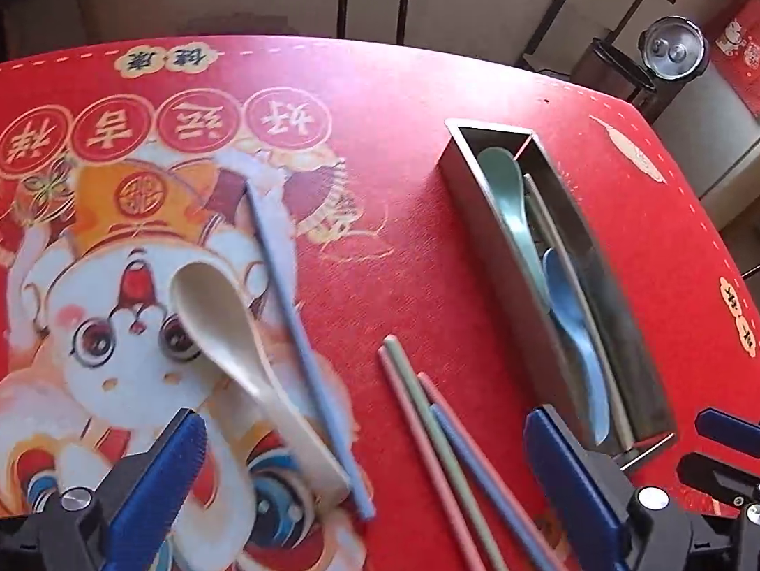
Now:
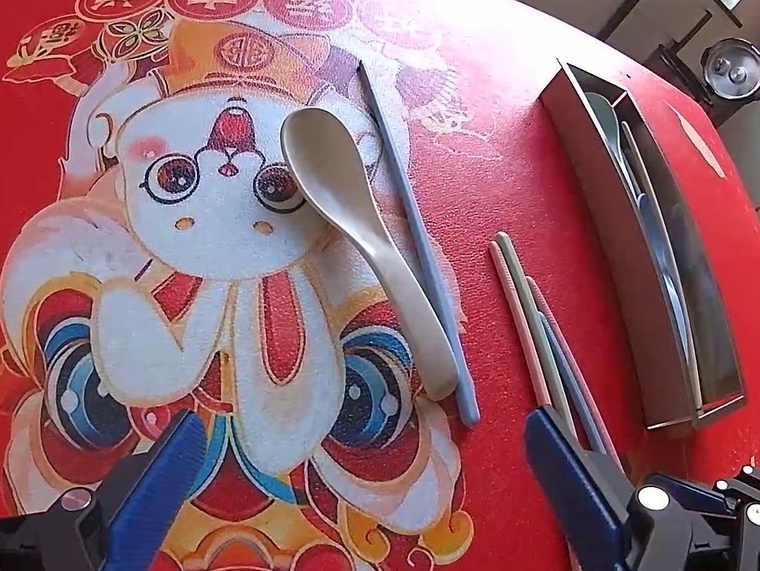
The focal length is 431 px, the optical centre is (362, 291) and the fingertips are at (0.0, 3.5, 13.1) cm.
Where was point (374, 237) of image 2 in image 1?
[257, 377]
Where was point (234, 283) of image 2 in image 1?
[156, 430]
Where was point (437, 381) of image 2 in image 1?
[330, 491]
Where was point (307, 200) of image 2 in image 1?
[201, 350]
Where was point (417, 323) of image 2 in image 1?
[302, 447]
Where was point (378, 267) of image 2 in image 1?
[262, 408]
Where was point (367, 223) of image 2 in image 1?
[251, 365]
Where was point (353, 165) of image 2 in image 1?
[236, 309]
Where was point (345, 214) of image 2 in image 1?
[233, 359]
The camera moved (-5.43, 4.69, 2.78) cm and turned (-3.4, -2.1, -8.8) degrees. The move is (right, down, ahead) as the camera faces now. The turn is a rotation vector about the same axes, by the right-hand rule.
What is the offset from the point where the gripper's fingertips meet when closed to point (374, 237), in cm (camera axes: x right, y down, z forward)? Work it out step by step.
In image 1: (257, 377)
Lens distortion: small
With the camera's turn undone = (257, 377) rotated by (3.4, 2.1, 8.8) degrees = (265, 335)
Parallax in x = 265 - 374 = -109 px
Pixels from centre = 265 - 362 = -97 px
Depth = (focal length × move right - pixels from centre × move ahead) / parallax = (431 × (-5.43) - (-97) × 2.78) / (-109) = (-2340.33 - (-269.66)) / (-109) = -2070.67 / (-109) = 19.0 cm
Right of the camera = (x - centre x) × depth / focal length = (374 - 362) × 19.0 / 431 = 0.5 cm
Down from the camera = (y - centre y) × depth / focal length = (237 - 291) × 19.0 / 431 = -2.4 cm
From the fingertips = (right, down, depth) - fingertips = (0.5, -2.4, 19.0) - (0.0, 3.5, 13.1) = (0.5, -5.9, 5.9) cm
Would the fingertips close on that exact spot? no
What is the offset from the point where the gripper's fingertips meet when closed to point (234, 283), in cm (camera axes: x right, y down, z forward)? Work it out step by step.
In image 1: (156, 430)
Lens distortion: too large to triangulate
Estimated depth ≈ 17.6 cm
Right of the camera ≈ -5.4 cm
Down from the camera ≈ -0.3 cm
From the fingertips = (right, down, depth) - fingertips = (-5.4, -0.3, 17.6) - (0.0, 3.5, 13.1) = (-5.4, -3.8, 4.5) cm
Would the fingertips close on that exact spot? no
